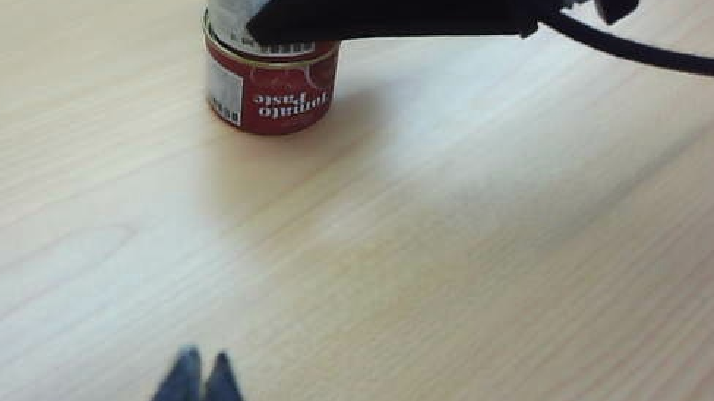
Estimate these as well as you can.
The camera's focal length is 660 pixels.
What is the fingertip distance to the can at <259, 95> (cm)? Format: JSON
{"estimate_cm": 15.5}
